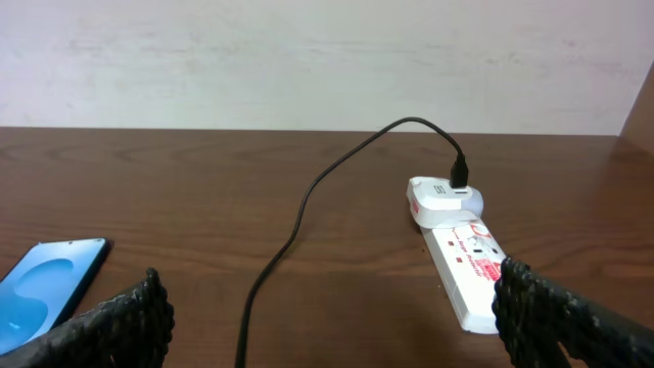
- gripper to the white adapter: go left or go right? Reply in plain English.
- The white adapter? right.
- How much do the fingers need to go left or right to get in line with the phone? Reply in plain English.
- Best guess: 0.249 metres left.
- please estimate depth for the phone
Reply in plain English.
- Somewhere near 0.291 metres.
